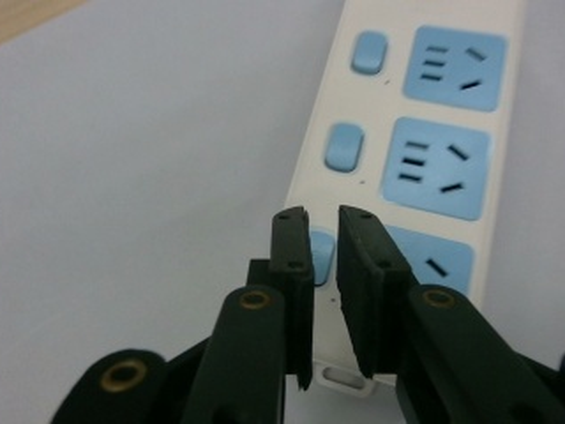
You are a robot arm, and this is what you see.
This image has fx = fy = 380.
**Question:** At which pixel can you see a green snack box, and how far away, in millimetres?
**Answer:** not in frame

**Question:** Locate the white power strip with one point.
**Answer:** 318,106

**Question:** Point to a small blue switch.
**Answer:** 322,257

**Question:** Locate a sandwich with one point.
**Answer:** not in frame

